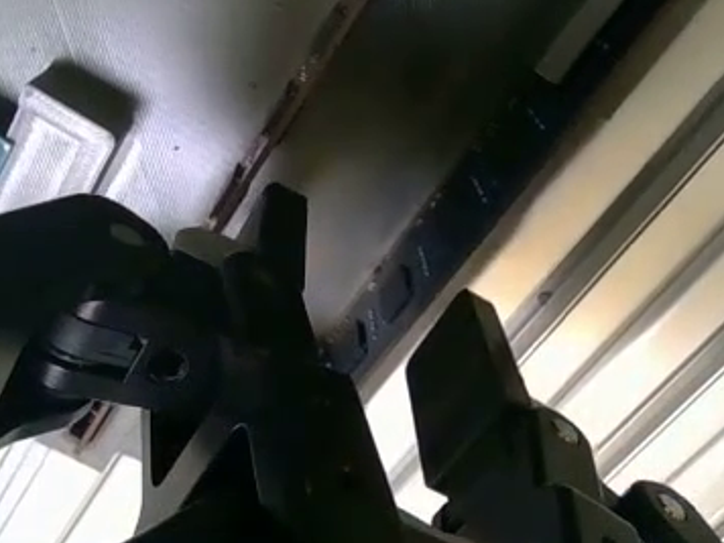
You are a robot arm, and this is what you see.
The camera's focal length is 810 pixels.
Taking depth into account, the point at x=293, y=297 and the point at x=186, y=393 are 2.2 cm apart.
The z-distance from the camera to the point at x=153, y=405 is 10.4 cm.
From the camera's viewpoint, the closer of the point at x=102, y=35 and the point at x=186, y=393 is the point at x=186, y=393.
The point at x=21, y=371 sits 9.4 cm from the camera.
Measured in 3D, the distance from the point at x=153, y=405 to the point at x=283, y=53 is 7.0 cm.
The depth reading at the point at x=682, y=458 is 19.7 cm.
